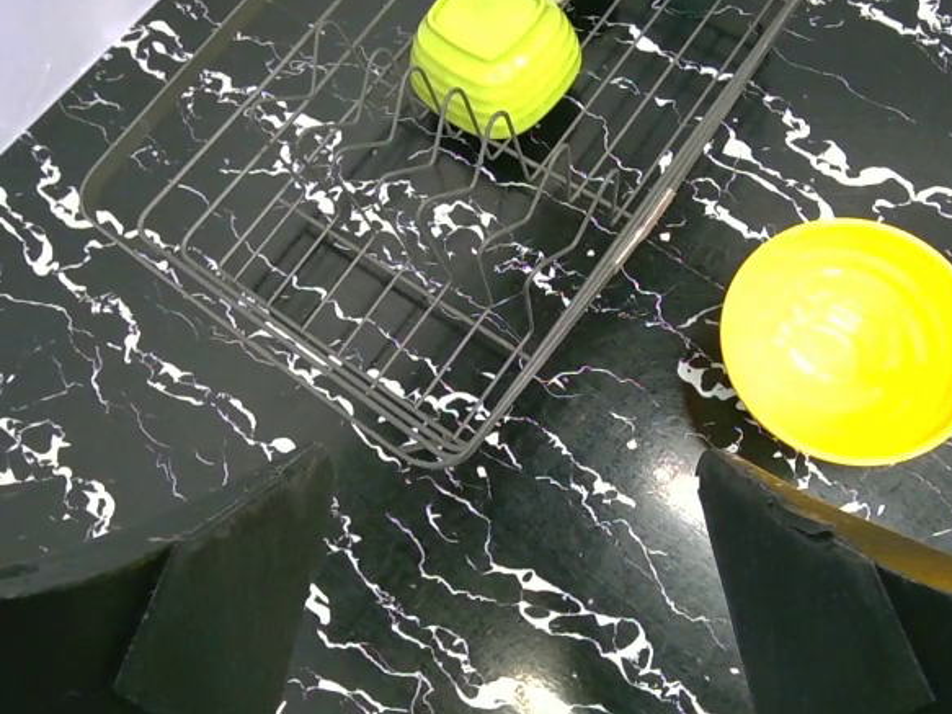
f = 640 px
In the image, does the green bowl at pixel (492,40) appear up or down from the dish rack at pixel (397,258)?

up

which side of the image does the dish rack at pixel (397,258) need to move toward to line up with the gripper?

right

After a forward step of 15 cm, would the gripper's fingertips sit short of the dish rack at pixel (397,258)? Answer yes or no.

yes

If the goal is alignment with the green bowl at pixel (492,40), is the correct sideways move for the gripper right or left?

left

